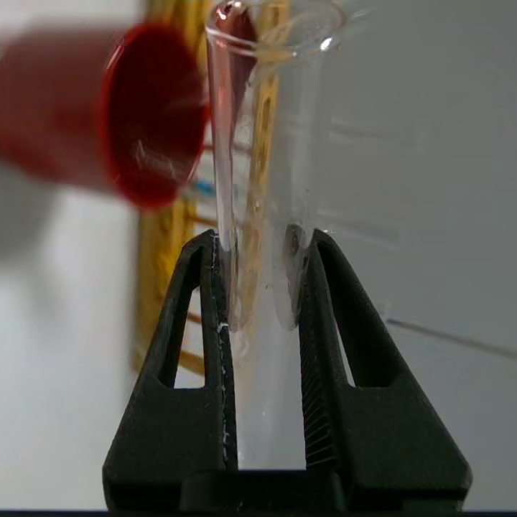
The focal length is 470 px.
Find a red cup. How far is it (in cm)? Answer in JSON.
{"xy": [87, 106], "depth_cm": 17.4}
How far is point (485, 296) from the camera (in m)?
0.46
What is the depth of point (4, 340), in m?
0.27
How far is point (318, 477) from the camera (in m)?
0.09
